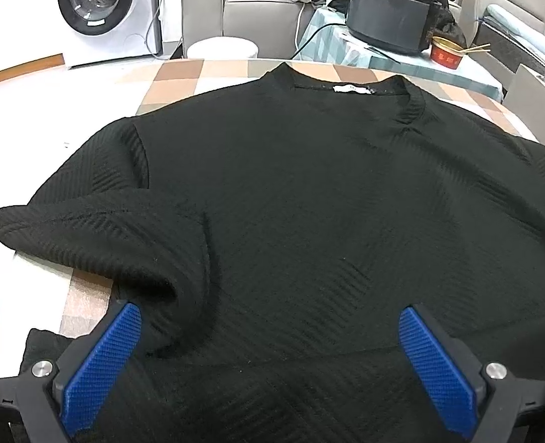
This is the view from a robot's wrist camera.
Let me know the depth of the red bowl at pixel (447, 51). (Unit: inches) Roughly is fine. It's about 27 inches away.
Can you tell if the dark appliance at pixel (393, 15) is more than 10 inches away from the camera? Yes
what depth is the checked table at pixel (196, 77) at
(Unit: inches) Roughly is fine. About 14 inches from the camera.
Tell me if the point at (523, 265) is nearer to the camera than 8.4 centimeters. No
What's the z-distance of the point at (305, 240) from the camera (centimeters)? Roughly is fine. Close to 19 centimeters.
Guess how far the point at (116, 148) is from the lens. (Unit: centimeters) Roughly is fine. Close to 22 centimeters.
